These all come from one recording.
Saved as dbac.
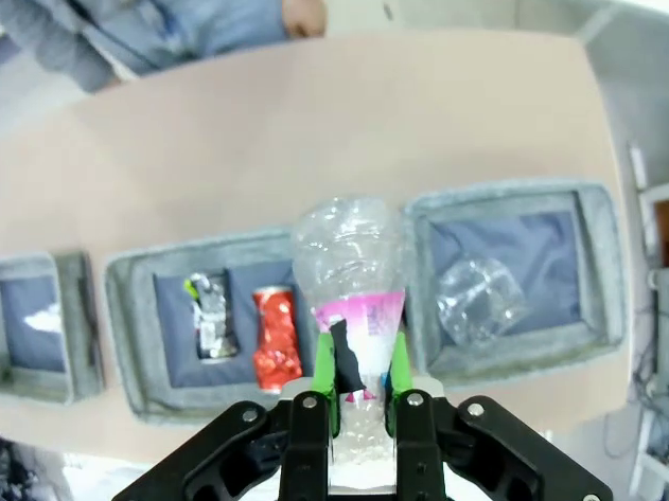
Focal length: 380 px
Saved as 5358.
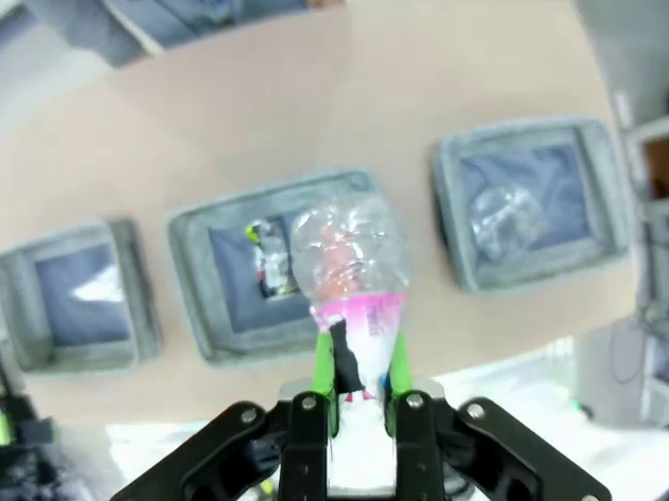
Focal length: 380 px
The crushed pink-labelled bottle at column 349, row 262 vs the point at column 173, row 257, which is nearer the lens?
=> The crushed pink-labelled bottle at column 349, row 262.
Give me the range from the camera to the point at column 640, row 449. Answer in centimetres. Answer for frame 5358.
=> 35.5 cm.
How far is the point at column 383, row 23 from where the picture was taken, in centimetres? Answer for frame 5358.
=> 52.9 cm.
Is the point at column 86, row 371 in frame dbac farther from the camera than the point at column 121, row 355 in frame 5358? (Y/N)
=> N.
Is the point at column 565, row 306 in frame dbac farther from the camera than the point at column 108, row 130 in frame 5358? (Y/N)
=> N.
